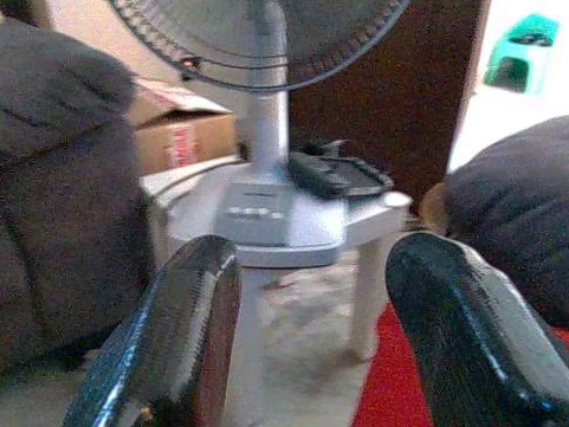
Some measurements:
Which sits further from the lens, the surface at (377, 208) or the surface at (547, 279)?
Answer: The surface at (377, 208)
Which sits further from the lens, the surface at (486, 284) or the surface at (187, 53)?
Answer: The surface at (187, 53)
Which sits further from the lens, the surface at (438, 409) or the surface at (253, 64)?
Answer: The surface at (253, 64)
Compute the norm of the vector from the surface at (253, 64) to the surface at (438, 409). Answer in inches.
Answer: 19.6 inches
